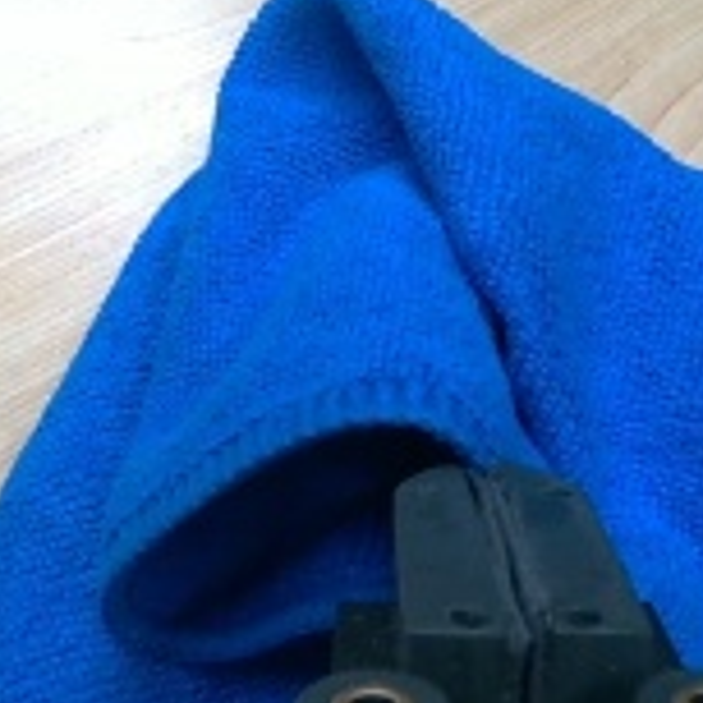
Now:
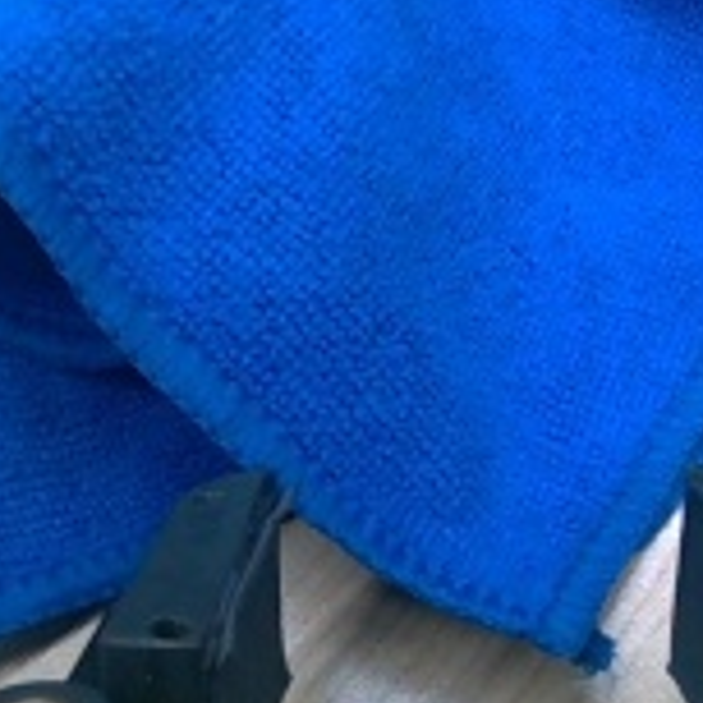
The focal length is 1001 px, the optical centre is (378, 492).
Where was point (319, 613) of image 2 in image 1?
out of view
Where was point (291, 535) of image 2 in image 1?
out of view
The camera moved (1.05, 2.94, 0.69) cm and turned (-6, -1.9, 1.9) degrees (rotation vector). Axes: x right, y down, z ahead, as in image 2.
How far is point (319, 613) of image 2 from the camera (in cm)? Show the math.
Match in image 1: out of view, so can't triangulate
Depth ≈ 12.6 cm
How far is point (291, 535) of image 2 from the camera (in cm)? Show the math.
Match in image 1: out of view, so can't triangulate
Depth ≈ 12.5 cm
